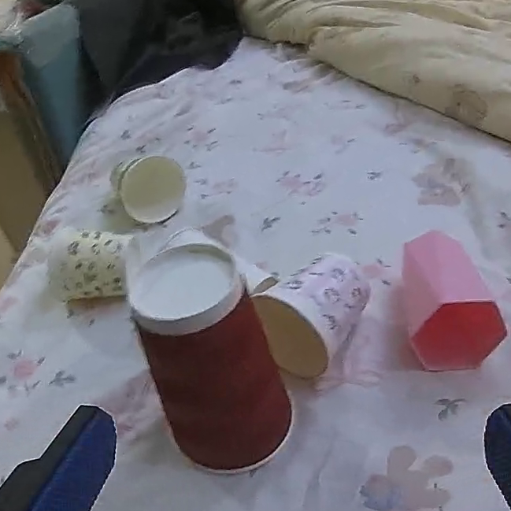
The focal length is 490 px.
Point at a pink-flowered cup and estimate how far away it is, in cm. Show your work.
Location: (314, 320)
Opposite edges: (296, 272), (339, 353)
Apparent size = √((339 - 296)² + (353 - 272)²) = 92 px
Real size ≈ 6.1 cm
Distance from the camera = focal length × real size / apparent size = 490 × 6.1 / 92 = 32.5 cm
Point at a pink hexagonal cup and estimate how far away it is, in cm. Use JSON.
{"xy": [449, 313], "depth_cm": 29.1}
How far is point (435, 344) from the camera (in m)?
0.306
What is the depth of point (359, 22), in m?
0.702
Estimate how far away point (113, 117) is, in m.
0.665
